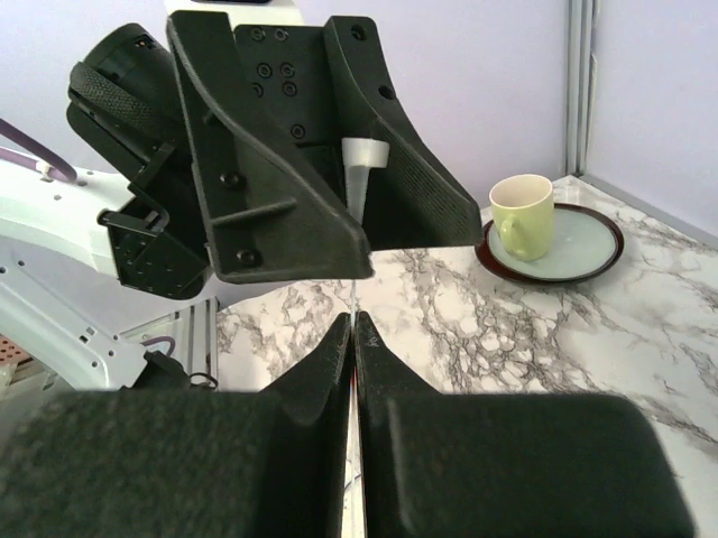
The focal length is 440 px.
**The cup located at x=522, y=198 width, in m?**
0.079 m

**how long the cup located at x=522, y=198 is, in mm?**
120 mm

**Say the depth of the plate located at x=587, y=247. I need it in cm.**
62.0 cm

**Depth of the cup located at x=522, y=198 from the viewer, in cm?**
61.7 cm

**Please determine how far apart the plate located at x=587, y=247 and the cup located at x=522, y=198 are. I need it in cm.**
11.6 cm

